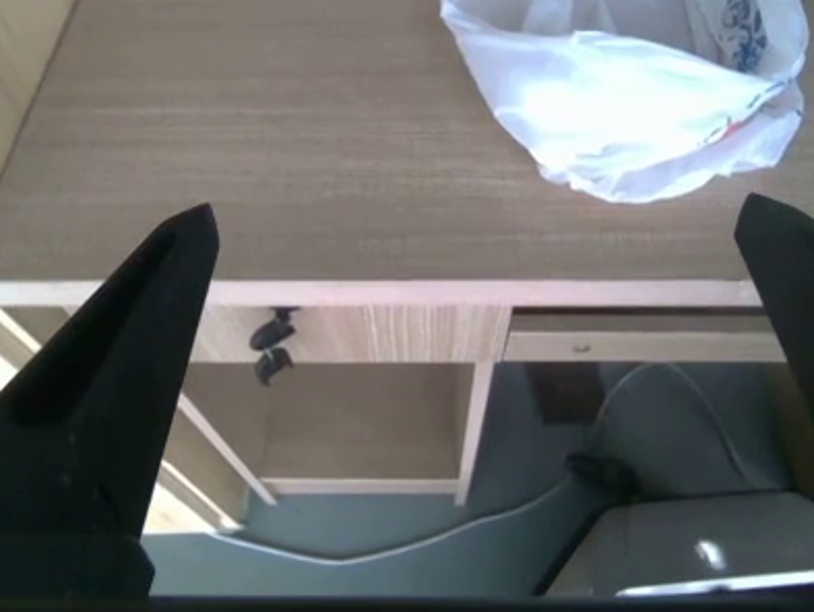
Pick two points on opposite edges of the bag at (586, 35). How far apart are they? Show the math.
Actual size ≈ 19.5 cm
Opposite edges: (455, 35), (806, 35)
Apparent size = 806 - 455 = 351 px
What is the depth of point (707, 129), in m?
0.369
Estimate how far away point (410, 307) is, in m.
0.428
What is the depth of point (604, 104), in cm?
36.4
